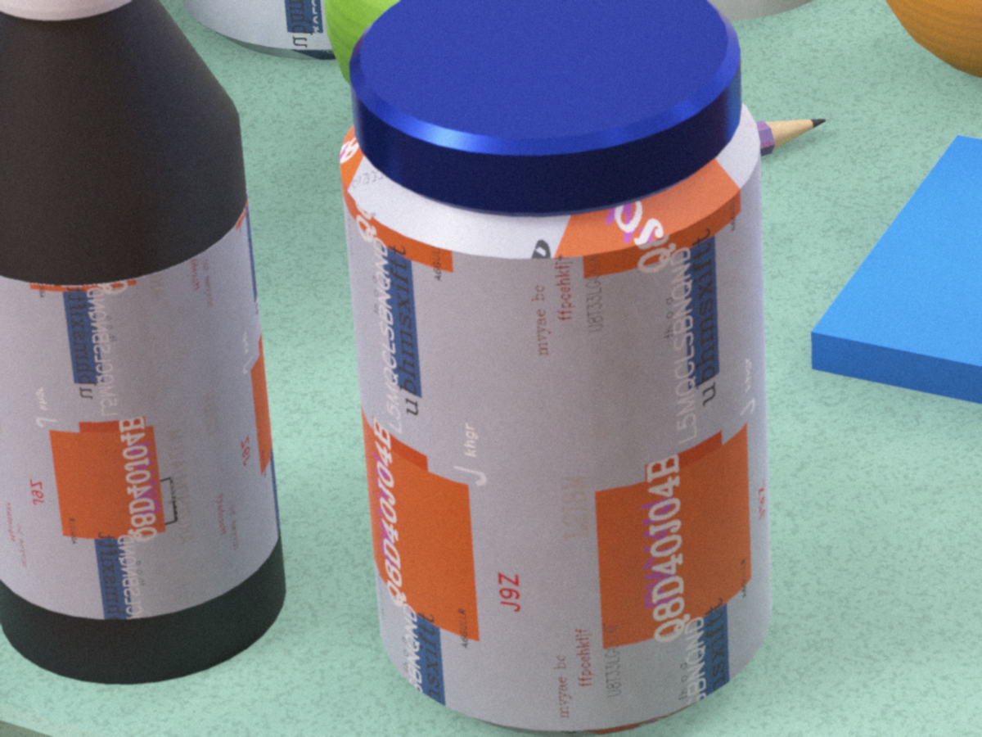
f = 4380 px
The range offset of pixel (793, 47) beyond the jar at pixel (560, 354) is 260 millimetres.
Going straight from the jar at pixel (560, 354) to pixel (793, 47) covers 275 millimetres.
The picture puts pixel (412, 24) at a depth of 750 millimetres.
The actual distance between pixel (758, 373) and pixel (582, 503) is close to 41 millimetres.
Pixel (643, 581) lies at a distance from pixel (610, 531) of about 13 millimetres.
In this image, the depth of pixel (758, 373) is roughly 764 millimetres.
As the crow flies, pixel (598, 507) to pixel (412, 24) is 88 millimetres.
